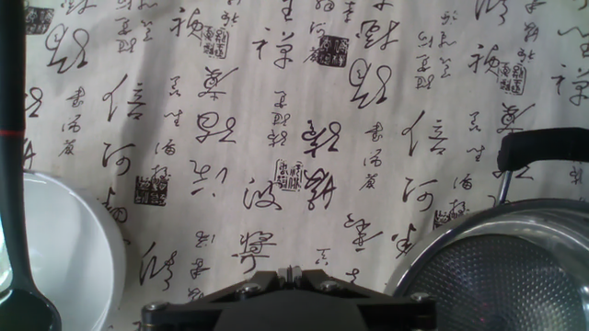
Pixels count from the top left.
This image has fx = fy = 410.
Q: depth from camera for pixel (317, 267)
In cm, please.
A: 42.3 cm
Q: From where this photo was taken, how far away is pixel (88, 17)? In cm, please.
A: 41.7 cm
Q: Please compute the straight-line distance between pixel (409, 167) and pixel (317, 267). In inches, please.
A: 5.4 in
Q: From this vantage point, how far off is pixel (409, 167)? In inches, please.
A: 16.7 in
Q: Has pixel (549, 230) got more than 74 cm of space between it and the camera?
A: no
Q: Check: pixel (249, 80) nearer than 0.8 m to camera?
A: yes
